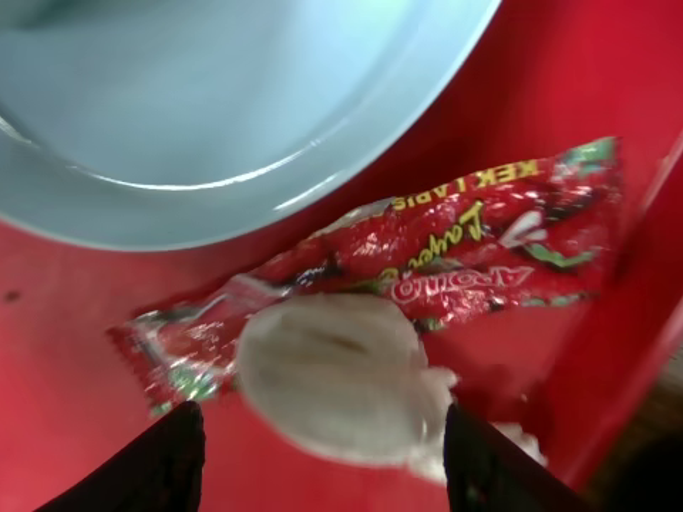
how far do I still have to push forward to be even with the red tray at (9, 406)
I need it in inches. 2.1 in more.
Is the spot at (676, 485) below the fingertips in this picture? Yes.
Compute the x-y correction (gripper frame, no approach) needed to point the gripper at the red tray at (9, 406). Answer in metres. To line the gripper up with the red tray at (9, 406) in its own frame, it should move 0.112 m to the left and 0.046 m down.
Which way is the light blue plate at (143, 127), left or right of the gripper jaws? left
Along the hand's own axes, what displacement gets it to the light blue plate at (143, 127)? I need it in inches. Measured from the fingertips in the gripper frame, the light blue plate at (143, 127) lies 2.0 in to the left, 2.0 in up and 2.4 in forward.
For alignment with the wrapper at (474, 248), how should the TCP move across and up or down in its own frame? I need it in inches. The sideways and vertical offset from the gripper's axis to the wrapper at (474, 248) is 1.5 in to the right and 0.9 in up.
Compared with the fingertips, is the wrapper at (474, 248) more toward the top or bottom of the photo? The wrapper at (474, 248) is closer to the top edge than the fingertips.
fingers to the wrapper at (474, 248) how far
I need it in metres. Around 0.058 m, I'd say.
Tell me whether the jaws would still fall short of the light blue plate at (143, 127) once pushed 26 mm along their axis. Yes
